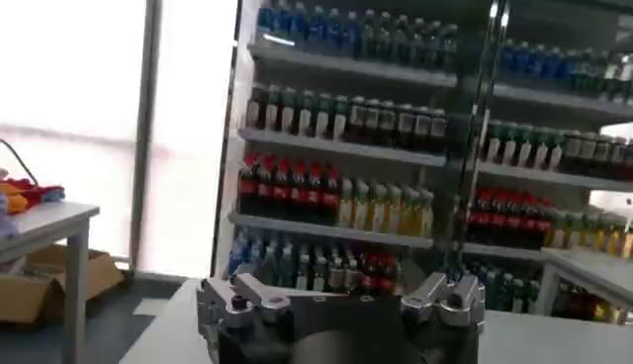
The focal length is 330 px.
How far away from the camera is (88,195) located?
6.472ft

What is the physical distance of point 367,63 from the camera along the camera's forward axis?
1.357 meters

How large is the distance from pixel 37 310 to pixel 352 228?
1.488m

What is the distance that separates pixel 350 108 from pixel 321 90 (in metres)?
0.321

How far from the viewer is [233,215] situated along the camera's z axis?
1369 millimetres

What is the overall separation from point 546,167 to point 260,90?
1.323 meters

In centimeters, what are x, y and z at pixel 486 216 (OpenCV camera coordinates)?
(75.0, 13.3, 144.5)

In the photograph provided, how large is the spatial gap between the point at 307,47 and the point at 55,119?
5.226 feet

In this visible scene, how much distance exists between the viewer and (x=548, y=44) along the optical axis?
5.085 feet

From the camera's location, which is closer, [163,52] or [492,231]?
[492,231]

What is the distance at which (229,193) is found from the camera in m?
1.346

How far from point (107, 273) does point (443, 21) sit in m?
2.120

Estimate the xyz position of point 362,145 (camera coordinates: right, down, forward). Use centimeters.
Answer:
(18.8, -16.8, 136.6)

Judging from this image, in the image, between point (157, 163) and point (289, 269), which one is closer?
point (289, 269)

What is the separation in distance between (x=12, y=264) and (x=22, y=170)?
1.857ft

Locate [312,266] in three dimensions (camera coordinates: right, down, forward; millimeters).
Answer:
(-24, 353, 1436)

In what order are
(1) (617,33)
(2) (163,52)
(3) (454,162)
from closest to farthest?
(3) (454,162)
(1) (617,33)
(2) (163,52)

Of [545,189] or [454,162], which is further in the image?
[545,189]

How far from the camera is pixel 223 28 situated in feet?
6.167

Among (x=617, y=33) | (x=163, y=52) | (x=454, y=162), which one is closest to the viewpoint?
(x=454, y=162)

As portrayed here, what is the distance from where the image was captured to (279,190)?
4.494 feet

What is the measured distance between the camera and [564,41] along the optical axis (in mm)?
1550

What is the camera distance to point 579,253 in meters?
1.213
